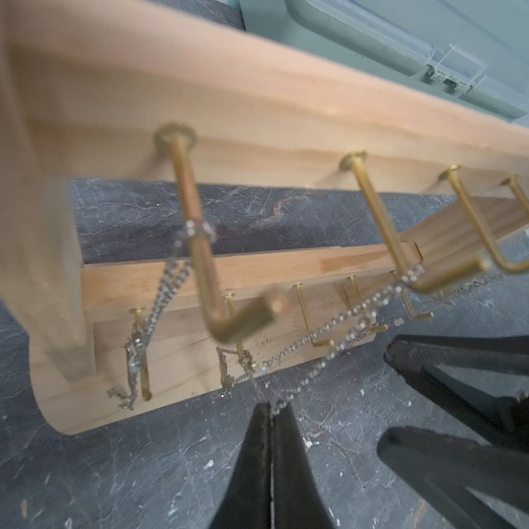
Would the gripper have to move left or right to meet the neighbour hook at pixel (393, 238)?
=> Right
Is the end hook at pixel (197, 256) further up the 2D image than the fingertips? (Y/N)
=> Y
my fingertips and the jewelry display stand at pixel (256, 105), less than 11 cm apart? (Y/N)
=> Y
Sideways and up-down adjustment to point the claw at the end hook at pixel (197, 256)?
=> 1 cm to the left and 7 cm up
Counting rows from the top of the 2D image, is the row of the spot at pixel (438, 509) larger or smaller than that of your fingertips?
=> Larger
